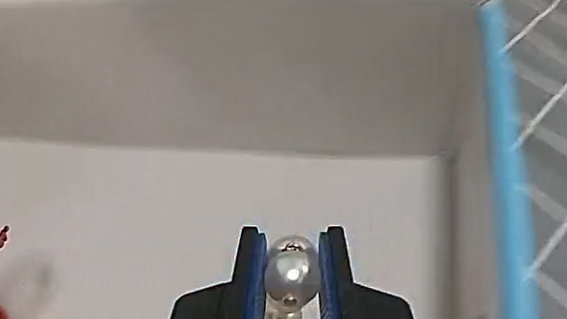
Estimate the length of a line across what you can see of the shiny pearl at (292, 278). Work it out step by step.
True size ≈ 1.5 cm
Opposite edges: (292, 236), (292, 307)
Size in the image = 307 - 236 = 71 px
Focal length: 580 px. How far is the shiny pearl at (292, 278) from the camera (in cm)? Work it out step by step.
Distance from the camera = focal length × true size / size in the image = 580 × 1.5 / 71 = 12.3 cm
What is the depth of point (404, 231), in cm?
28.3
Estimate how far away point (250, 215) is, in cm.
29.8
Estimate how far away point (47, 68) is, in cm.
27.8
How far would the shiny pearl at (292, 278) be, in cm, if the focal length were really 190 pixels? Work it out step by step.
Distance from the camera = focal length × true size / size in the image = 190 × 1.5 / 71 = 4.0 cm
